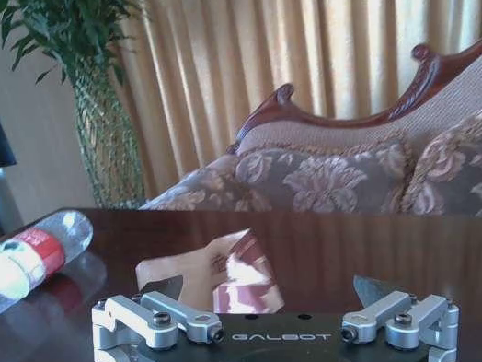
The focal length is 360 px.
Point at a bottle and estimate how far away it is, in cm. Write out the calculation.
Location: (26, 261)
Edges: (4, 242), (35, 288)
Apparent size = sqrt((35 - 4)^2 + (288 - 242)^2) = 55 px
Real size ≈ 6.0 cm
Distance from the camera = focal length * real size / apparent size = 360 * 6.0 / 55 = 39.3 cm
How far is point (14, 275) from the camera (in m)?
0.381
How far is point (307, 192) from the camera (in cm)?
141.8
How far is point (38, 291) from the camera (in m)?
0.410
